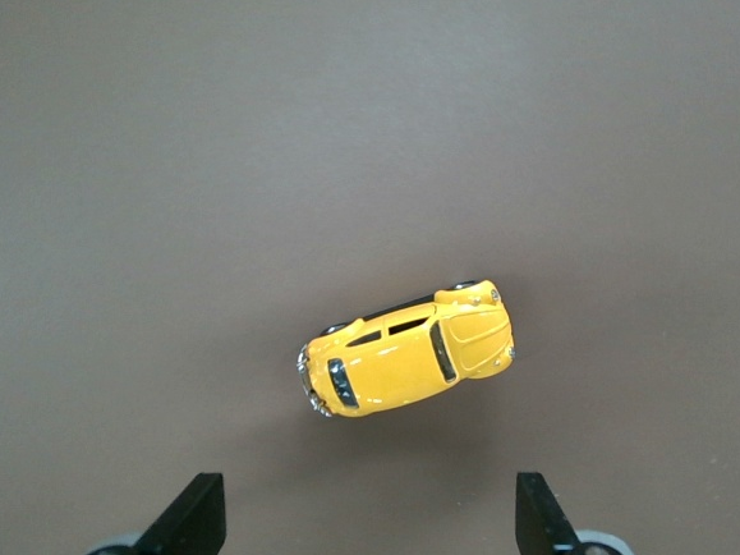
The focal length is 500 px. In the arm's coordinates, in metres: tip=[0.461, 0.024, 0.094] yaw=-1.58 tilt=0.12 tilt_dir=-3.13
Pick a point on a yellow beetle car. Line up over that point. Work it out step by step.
Yellow beetle car: pixel (400, 356)
Spot straight below the gripper: (380, 396)
Error right in the image ≈ 0.010 m
Error up in the image ≈ 0.020 m
Image right, in the arm's axes = (cos(yaw), sin(yaw)) = (cos(-1.58), sin(-1.58)) = (-0.009, -1.000)
Image up, in the arm's axes = (-sin(yaw), cos(yaw)) = (1.000, -0.009)
Move = error right · image right + error up · image up = 0.010 · (-0.009, -1.000) + 0.020 · (1.000, -0.009) = (0.020, -0.010) m
Goal = tip + move = (0.461, 0.024) + (0.020, -0.010) = (0.481, 0.014) m
Length of the move = √(0.020² + (-0.010)²) = 0.022 m
Lined up before the move (within 0.02 m)? 0.022 ≥ 0.02, so no
